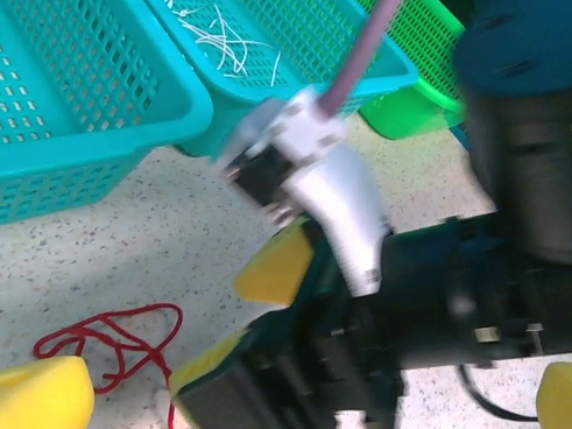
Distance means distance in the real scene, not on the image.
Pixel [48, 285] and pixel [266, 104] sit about 18.5 centimetres from each other.
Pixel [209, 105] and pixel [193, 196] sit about 11.0 centimetres from each other.
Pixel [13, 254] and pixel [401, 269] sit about 22.5 centimetres from each other.
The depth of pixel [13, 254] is 26.9 centimetres.
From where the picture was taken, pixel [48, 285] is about 26.8 centimetres away.
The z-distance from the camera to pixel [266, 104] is 16.4 centimetres.
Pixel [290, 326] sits 15.7 centimetres from the camera.
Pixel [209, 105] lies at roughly 26.3 centimetres from the camera.
